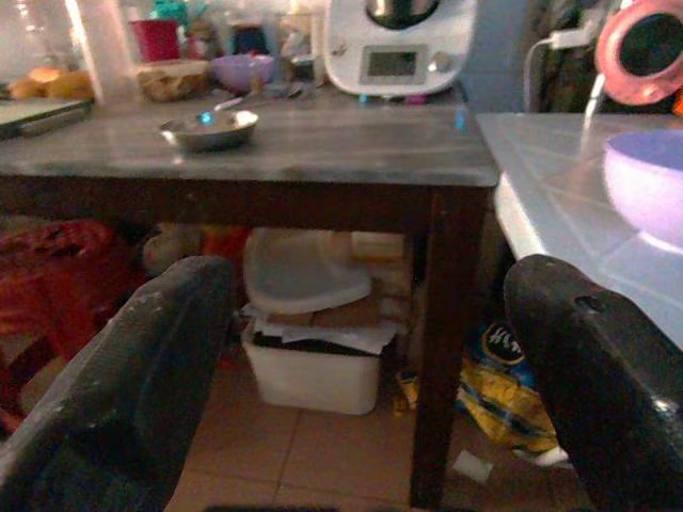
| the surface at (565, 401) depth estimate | 3.0 in |
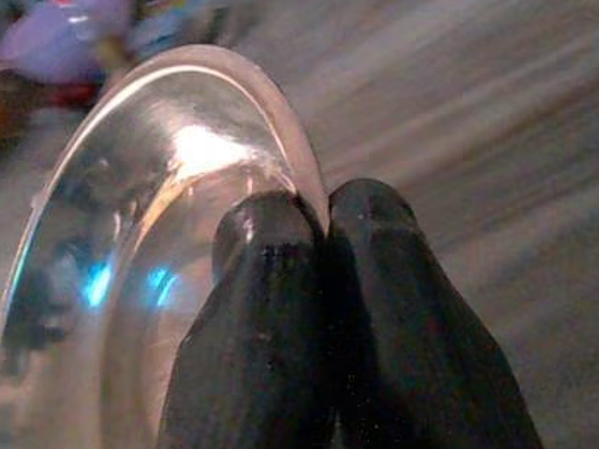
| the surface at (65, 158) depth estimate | 6.7 in |
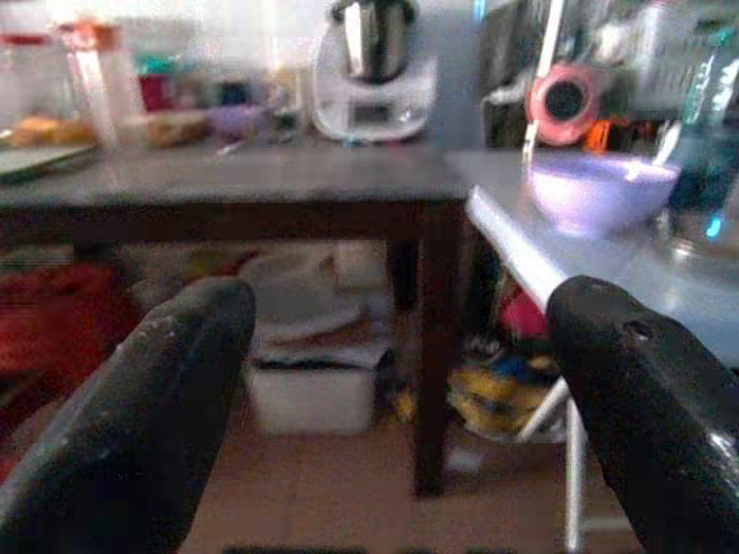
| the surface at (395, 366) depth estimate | 43.2 in |
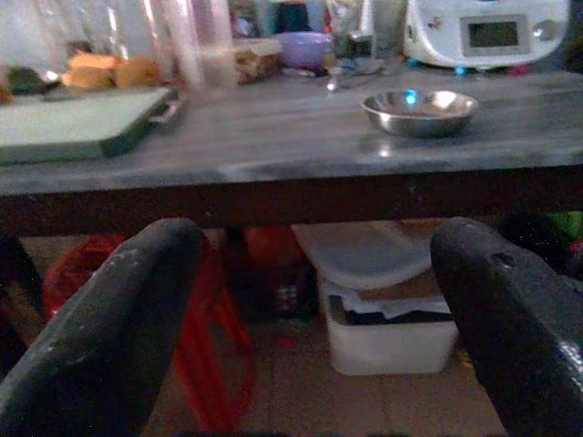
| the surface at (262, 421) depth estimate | 32.1 in |
